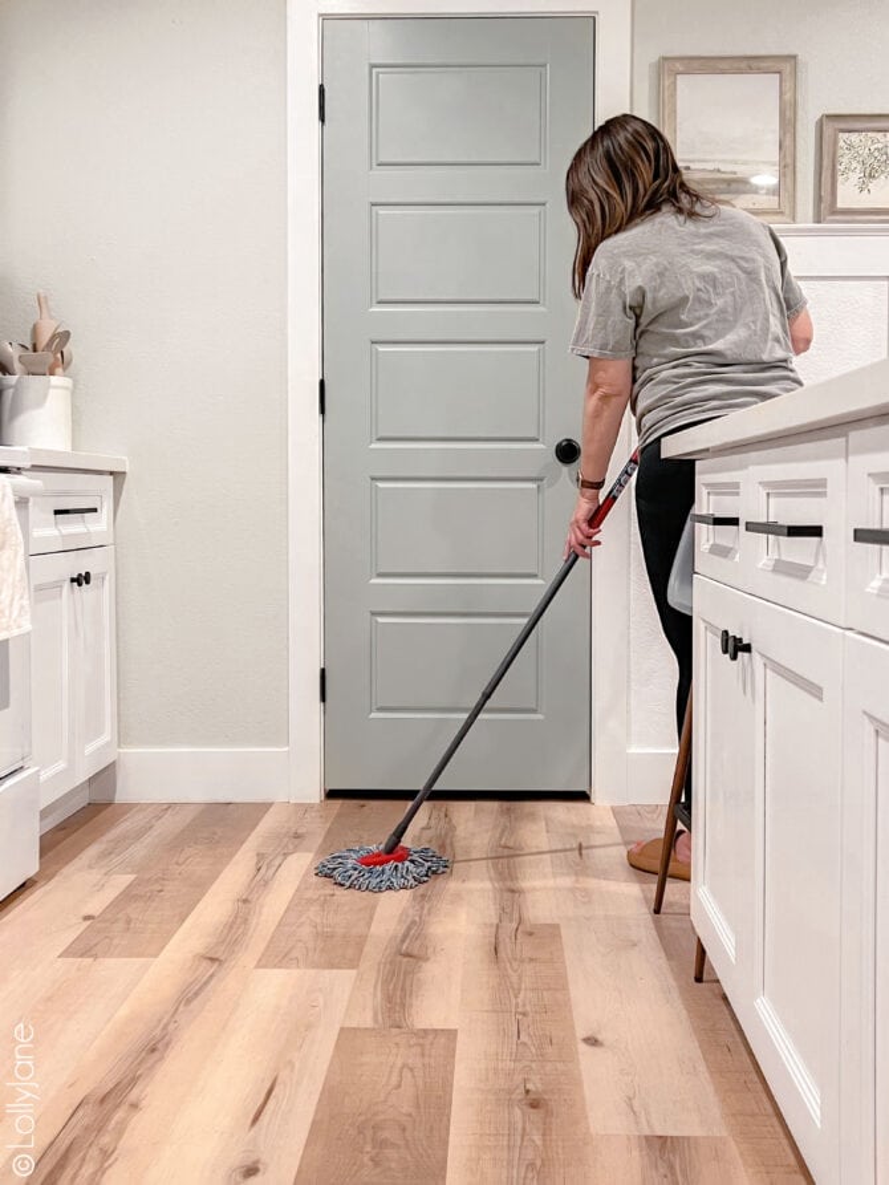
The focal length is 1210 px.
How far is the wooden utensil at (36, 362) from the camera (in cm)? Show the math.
Opposite edges: (18, 361), (60, 364)
Physical span ≈ 11.1 cm
Span in the image = √((60 - 18)² + (364 - 361)²) = 42 px
Depth = focal length × physical span / span in the image = 1210 × 11.1 / 42 = 319.8 cm
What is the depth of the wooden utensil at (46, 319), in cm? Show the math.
Opposite edges: (44, 295), (36, 352)
Physical span ≈ 15.4 cm
Span in the image = √((44 - 36)² + (352 - 295)²) = 58 px
Depth = focal length × physical span / span in the image = 1210 × 15.4 / 58 = 321.3 cm
